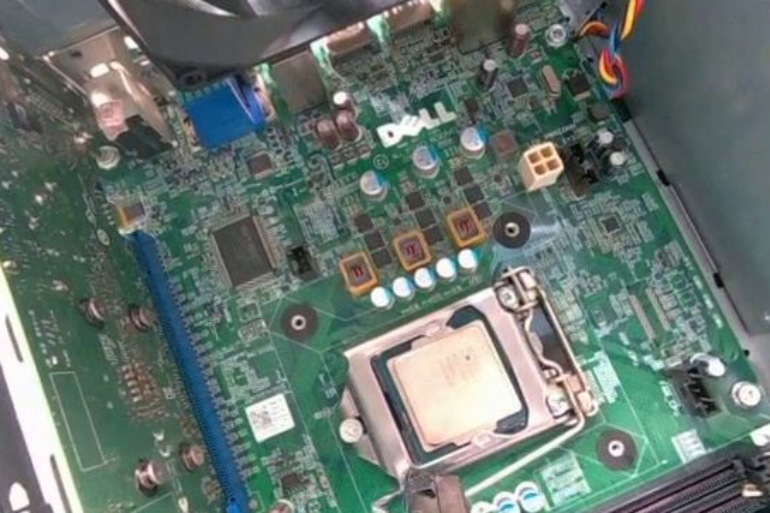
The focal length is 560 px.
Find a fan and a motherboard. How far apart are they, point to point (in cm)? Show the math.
Fan: pixel (212, 3), depth ~ 12.4 cm
Motherboard: pixel (438, 273), depth ~ 17.3 cm
Offset in the image plane ~ 8.0 cm
Depth offset = 17.3 - 12.4 = 4.9 cm
Straight-line distance = sqrt(offset in the image plane**2 + depth offset**2) = sqrt(8.0**2 + 4.9**2) = 9.4 cm
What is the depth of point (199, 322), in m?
0.180
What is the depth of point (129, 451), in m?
0.124
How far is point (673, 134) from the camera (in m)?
0.176
